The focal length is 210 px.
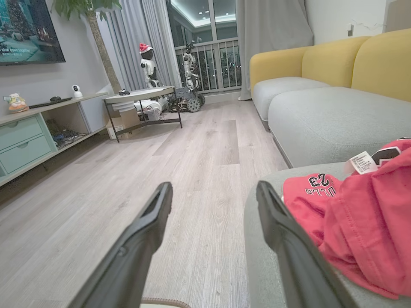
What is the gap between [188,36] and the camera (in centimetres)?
374.5

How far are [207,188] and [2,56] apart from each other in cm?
199.6

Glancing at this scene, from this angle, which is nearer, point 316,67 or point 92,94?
point 316,67

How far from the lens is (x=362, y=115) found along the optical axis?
826mm

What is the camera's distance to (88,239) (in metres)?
0.973

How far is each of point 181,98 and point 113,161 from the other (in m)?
1.883

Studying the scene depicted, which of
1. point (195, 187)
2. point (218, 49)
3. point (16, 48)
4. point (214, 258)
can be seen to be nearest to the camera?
point (214, 258)

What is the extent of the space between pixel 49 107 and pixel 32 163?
492 millimetres

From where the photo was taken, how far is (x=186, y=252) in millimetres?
807

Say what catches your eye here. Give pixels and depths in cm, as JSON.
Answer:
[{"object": "low cabinet", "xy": [3, 140], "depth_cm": 143.6}, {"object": "round side table", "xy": [140, 96], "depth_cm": 217.5}]

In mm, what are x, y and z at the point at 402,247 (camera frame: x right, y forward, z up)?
(201, 205, -96)

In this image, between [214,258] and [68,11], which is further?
[68,11]

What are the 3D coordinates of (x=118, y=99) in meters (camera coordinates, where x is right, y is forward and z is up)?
(-0.886, 2.197, 0.551)

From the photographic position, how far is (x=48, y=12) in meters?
2.171

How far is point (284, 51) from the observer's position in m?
2.637

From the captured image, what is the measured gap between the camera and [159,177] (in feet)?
4.669

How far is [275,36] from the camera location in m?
3.169

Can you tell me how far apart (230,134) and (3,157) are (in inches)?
67.14
